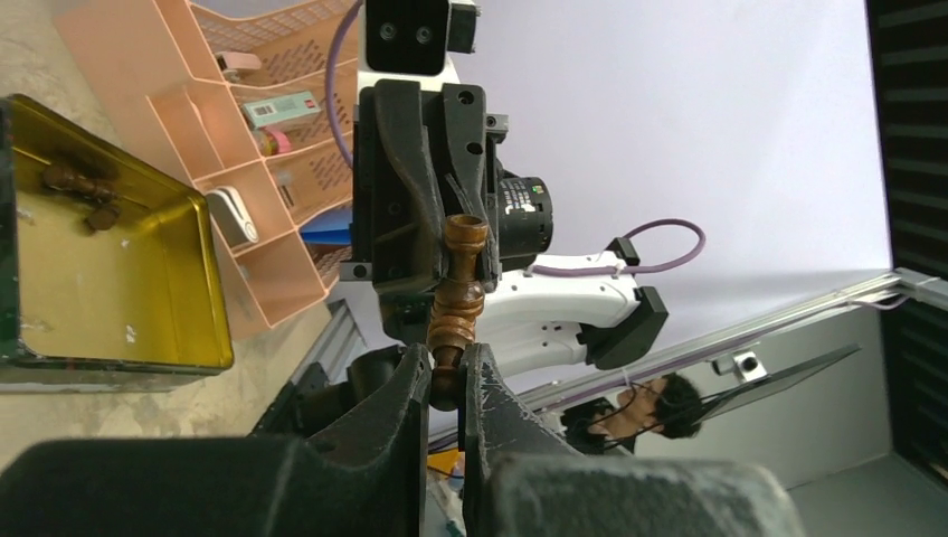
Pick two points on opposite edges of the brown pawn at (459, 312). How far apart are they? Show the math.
True span ≈ 1.4 cm
Endpoints: (433, 308), (477, 316)
Span in the image = √((477 - 433)² + (316 - 308)²) = 45 px
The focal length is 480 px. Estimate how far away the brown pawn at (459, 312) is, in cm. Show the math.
Depth = focal length · true span / span in the image = 480 · 1.4 / 45 = 14.9 cm
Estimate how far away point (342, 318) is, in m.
0.805
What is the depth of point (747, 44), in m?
0.724
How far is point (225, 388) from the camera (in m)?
0.462
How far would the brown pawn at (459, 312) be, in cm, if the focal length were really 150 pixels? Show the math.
Depth = focal length · true span / span in the image = 150 · 1.4 / 45 = 4.7 cm
